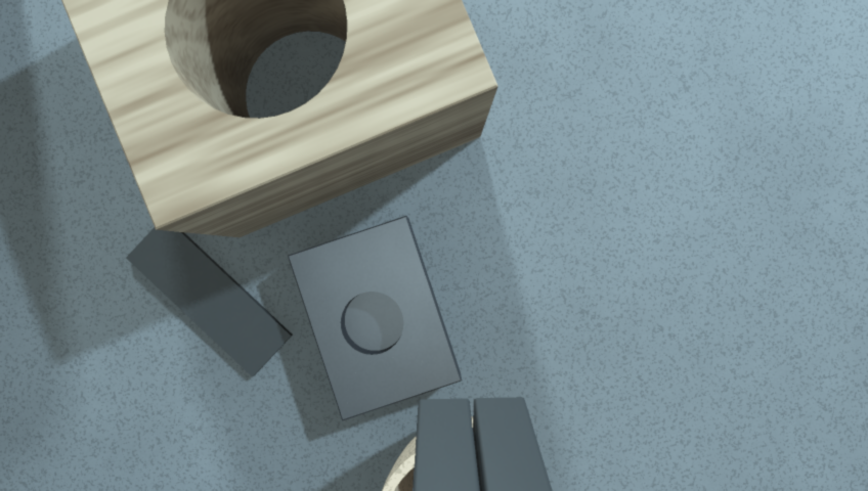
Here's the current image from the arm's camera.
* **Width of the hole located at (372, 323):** 2.2 centimetres
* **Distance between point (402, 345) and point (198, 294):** 8.0 centimetres
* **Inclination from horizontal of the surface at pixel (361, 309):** 0 deg
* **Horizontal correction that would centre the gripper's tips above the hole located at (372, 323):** 3.3 centimetres
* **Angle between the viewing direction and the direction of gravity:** 1 deg
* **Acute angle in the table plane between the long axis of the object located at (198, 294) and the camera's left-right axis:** 43 deg
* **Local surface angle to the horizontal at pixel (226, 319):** 0 deg
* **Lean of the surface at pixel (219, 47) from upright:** 0 deg
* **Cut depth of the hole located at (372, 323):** 1.1 centimetres
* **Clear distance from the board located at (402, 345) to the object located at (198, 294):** 1.1 centimetres
